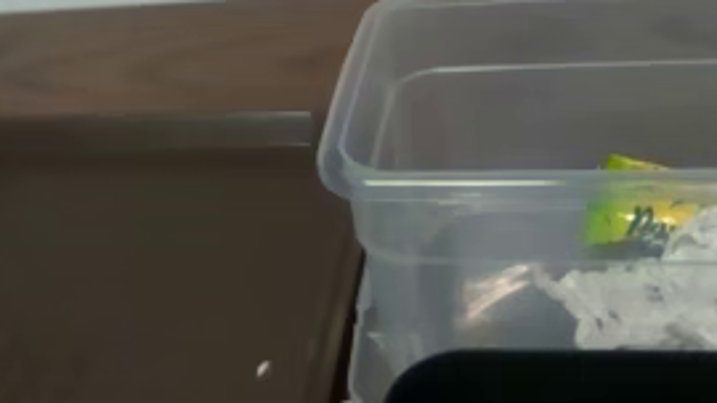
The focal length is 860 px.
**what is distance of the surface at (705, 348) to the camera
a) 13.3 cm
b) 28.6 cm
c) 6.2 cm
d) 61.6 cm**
b) 28.6 cm

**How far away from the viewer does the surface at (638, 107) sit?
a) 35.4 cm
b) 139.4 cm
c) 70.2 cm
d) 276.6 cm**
a) 35.4 cm

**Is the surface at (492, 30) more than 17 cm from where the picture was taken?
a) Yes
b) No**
a) Yes

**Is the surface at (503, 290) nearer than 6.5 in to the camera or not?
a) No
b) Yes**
a) No

